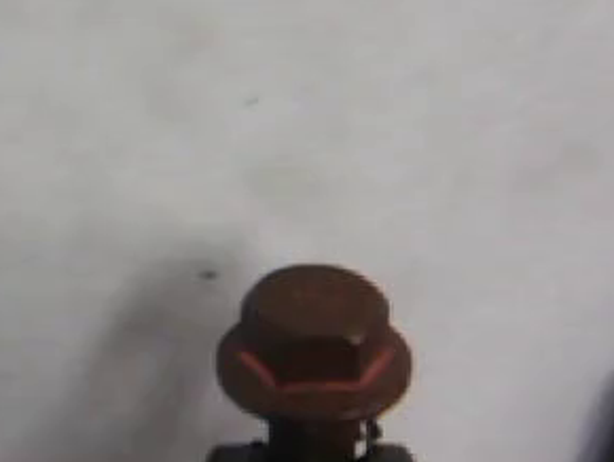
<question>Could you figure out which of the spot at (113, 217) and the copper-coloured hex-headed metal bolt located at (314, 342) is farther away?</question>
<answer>the spot at (113, 217)</answer>
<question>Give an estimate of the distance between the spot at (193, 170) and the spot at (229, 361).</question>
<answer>0.040 meters</answer>
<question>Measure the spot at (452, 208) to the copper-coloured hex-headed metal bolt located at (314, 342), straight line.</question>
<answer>0.065 meters</answer>
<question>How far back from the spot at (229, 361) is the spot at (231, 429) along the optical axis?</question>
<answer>0.052 meters</answer>
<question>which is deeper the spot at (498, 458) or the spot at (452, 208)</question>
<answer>the spot at (498, 458)</answer>
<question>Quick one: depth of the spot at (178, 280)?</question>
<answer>0.135 meters</answer>
